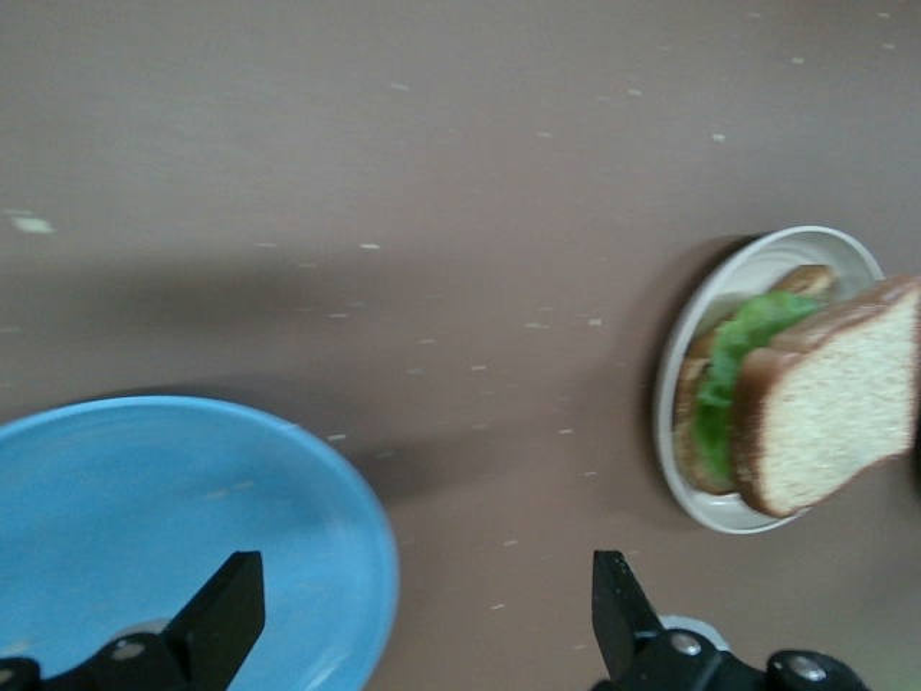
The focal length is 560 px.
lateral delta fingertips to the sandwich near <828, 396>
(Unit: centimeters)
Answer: right 19.7 cm
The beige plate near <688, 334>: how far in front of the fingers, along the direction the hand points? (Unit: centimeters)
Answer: approx. 15.5 cm
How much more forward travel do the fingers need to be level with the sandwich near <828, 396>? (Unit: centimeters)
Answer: approx. 12.4 cm
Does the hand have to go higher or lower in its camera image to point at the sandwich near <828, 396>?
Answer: up
